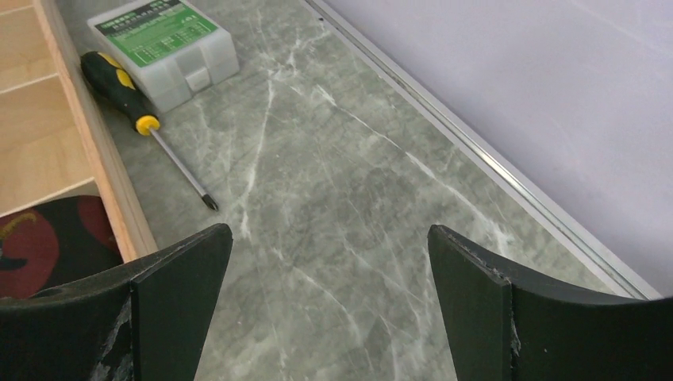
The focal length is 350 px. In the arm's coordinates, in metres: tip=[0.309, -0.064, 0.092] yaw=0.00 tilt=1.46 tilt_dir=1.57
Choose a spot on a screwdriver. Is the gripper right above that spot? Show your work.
Screwdriver: pixel (108, 78)
Going straight down, the gripper lands at: (335, 292)
Gap right in the image ≈ -0.192 m
Gap up in the image ≈ 0.169 m
Image right, in the arm's axes = (cos(yaw), sin(yaw)) = (cos(0.00), sin(0.00)) = (1.000, 0.000)
Image up, in the arm's axes = (-sin(yaw), cos(yaw)) = (0.000, 1.000)
Move = gap right × image right + gap up × image up = -0.192 × (1.000, 0.000) + 0.169 × (0.000, 1.000) = (-0.192, 0.169) m
New position = tip + move = (0.309, -0.064) + (-0.192, 0.169) = (0.117, 0.105) m
Distance to move = √((-0.192)² + 0.169²) = 0.256 m
Lined up (within 0.02 m)? 0.256 ≥ 0.02, so no
